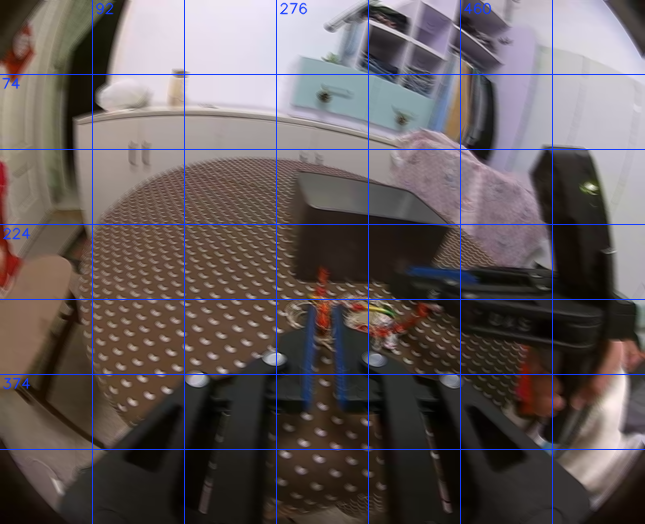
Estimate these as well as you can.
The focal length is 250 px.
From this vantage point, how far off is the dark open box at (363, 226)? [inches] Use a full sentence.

The distance between the camera and the dark open box at (363, 226) comes out to 7.4 inches.

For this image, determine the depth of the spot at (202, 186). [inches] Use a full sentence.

In camera coordinates, the spot at (202, 186) has a depth of 12.4 inches.

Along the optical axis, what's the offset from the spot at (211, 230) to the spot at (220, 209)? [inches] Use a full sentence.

Compared with the spot at (211, 230), the spot at (220, 209) is farther from the lens by 1.6 inches.

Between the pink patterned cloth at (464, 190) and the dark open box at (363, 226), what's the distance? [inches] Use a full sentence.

The straight-line distance between the pink patterned cloth at (464, 190) and the dark open box at (363, 226) is 31.8 inches.

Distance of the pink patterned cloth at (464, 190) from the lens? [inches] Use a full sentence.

Relative to the camera, the pink patterned cloth at (464, 190) sits at a depth of 31.5 inches.

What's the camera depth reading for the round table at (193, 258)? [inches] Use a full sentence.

In this image, the depth of the round table at (193, 258) is roughly 7.6 inches.

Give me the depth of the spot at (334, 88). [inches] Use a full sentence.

In camera coordinates, the spot at (334, 88) has a depth of 36.9 inches.

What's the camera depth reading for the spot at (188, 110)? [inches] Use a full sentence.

The depth at the spot at (188, 110) is 29.7 inches.

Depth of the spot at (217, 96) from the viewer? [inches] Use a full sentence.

The distance between the camera and the spot at (217, 96) comes out to 43.1 inches.

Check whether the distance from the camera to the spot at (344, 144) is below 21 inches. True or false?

false

